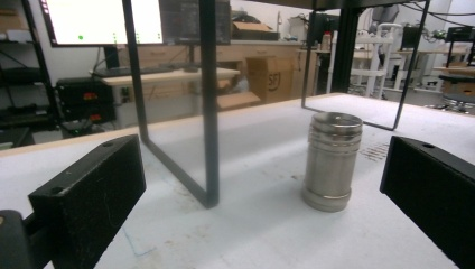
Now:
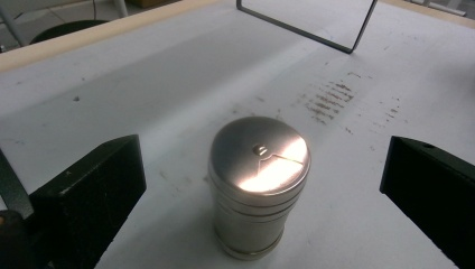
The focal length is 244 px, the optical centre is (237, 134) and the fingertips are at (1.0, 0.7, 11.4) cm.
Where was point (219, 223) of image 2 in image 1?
[311, 173]
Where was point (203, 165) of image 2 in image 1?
[289, 171]
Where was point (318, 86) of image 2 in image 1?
[369, 144]
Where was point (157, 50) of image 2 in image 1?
[250, 123]
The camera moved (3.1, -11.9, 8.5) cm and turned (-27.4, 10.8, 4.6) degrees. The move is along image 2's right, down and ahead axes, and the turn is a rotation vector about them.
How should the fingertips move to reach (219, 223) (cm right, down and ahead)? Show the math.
In image 1: (311, 173)
Lens distortion: small
With the camera's turn undone = (311, 173) rotated by (27.4, -10.8, -4.6) degrees = (262, 49)
Parallax in y = 49 − 223 = -174 px
Pixels from centre = 49 − 134 = -85 px
Depth = (focal length × move down − pixels from centre × move ahead) ÷ parallax = (244 × (-11.9) − (-85) × 8.5) ÷ (-174) = (-2903.6 − (-722.5)) ÷ (-174) = -2181.1 ÷ (-174) = 12.5 cm
Right of the camera = (x − centre x) × depth ÷ focal length = (219 − 237) × 12.5 ÷ 244 = -0.9 cm
Down from the camera = (y − centre y) × depth ÷ focal length = (223 − 134) × 12.5 ÷ 244 = 4.6 cm
Offset = (right, down, depth) − fingertips = (-0.9, 4.6, 12.5) − (1.0, 0.7, 11.4) = (-1.9, 3.9, 1.1) cm
Is that point where the fingertips would close? no
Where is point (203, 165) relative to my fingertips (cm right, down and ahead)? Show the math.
In image 1: (289, 171)
Lens distortion: small
With the camera's turn undone = (289, 171) rotated by (27.4, -10.8, -4.6) degrees = (241, 49)
Parallax in y = 49 − 165 = -116 px
Pixels from centre = 49 − 134 = -85 px
Depth = (focal length × move down − pixels from centre × move ahead) ÷ parallax = (244 × (-11.9) − (-85) × 8.5) ÷ (-116) = (-2903.6 − (-722.5)) ÷ (-116) = -2181.1 ÷ (-116) = 18.8 cm
Right of the camera = (x − centre x) × depth ÷ focal length = (203 − 237) × 18.8 ÷ 244 = -2.6 cm
Down from the camera = (y − centre y) × depth ÷ focal length = (165 − 134) × 18.8 ÷ 244 = 2.4 cm
Offset = (right, down, depth) − fingertips = (-2.6, 2.4, 18.8) − (1.0, 0.7, 11.4) = (-3.6, 1.7, 7.4) cm
Is that point where the fingertips would close? no
